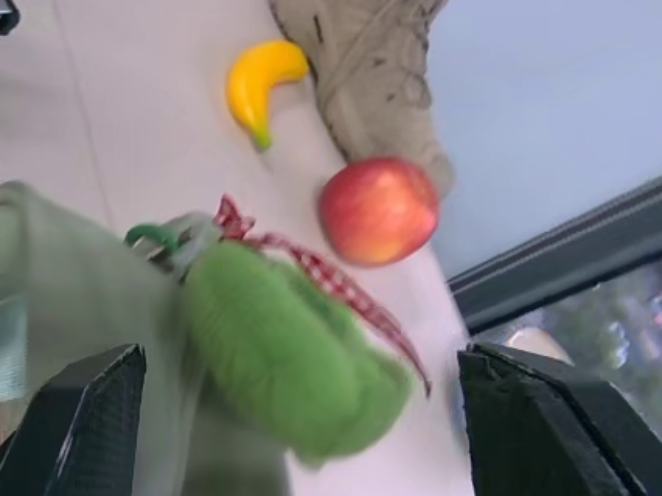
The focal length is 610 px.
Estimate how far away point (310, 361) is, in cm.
13.0
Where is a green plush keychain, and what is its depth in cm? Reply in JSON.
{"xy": [291, 359], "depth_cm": 12.9}
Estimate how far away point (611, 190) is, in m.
0.61
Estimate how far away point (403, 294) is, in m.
0.53
